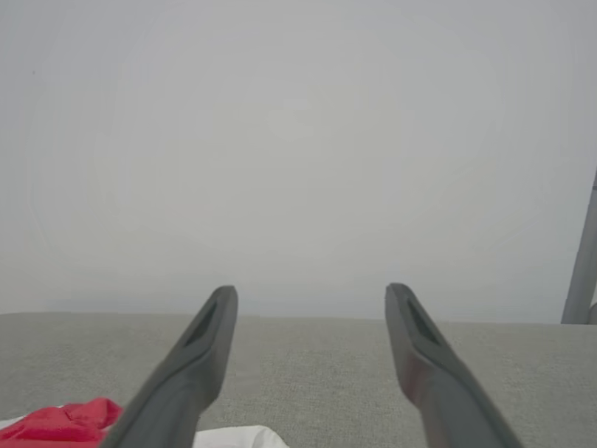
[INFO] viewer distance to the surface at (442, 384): 7 cm
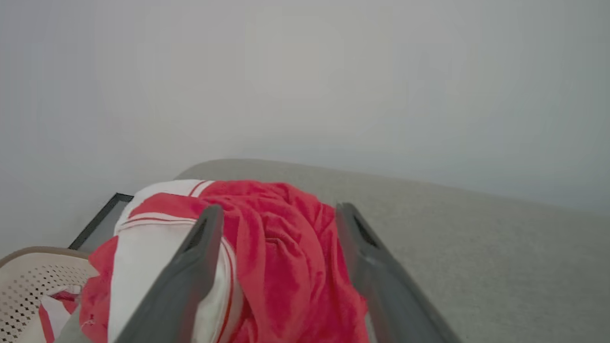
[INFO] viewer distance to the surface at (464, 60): 37 cm
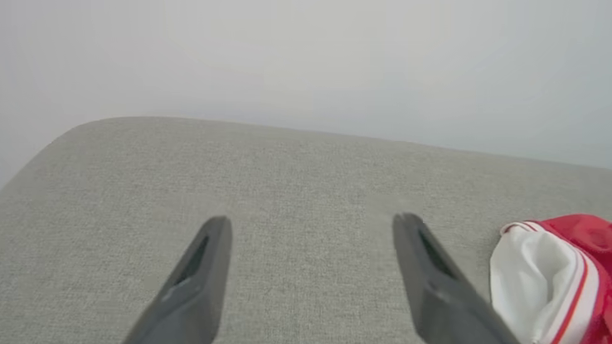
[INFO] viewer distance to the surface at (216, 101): 59 cm
